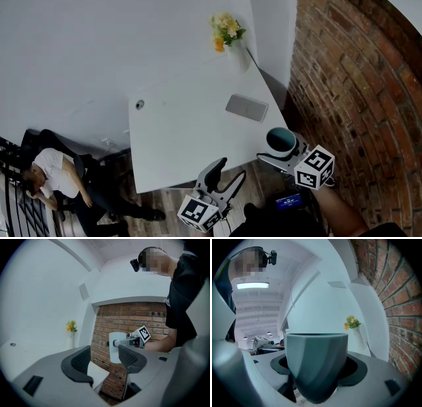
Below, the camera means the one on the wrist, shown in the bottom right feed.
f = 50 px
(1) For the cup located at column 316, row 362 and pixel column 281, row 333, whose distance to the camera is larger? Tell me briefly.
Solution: The more distant is pixel column 281, row 333.
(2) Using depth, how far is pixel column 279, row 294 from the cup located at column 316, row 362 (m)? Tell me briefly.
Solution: Looks like 3.41 metres.
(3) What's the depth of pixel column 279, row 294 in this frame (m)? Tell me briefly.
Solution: About 2.15 metres.
